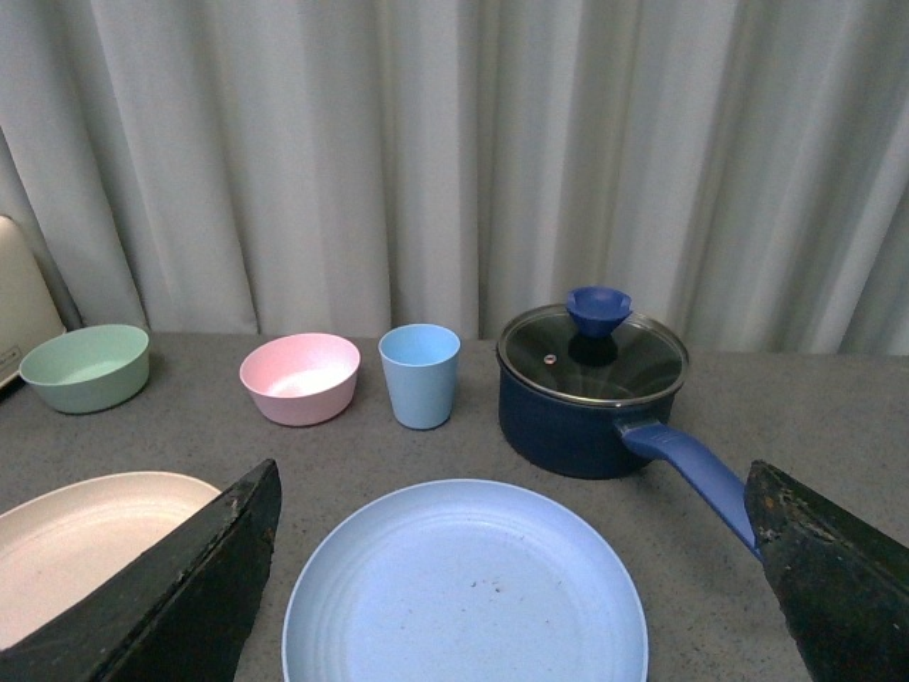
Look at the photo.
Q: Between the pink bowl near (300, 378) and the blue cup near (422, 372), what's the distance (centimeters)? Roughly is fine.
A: around 18 cm
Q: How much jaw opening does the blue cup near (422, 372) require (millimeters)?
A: around 67 mm
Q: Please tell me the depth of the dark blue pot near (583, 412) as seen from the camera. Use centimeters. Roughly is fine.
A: around 46 cm
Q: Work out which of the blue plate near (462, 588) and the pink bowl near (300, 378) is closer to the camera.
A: the blue plate
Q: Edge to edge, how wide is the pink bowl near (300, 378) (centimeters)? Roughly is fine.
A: around 11 cm
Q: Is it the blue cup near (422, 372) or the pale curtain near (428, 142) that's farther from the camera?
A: the pale curtain
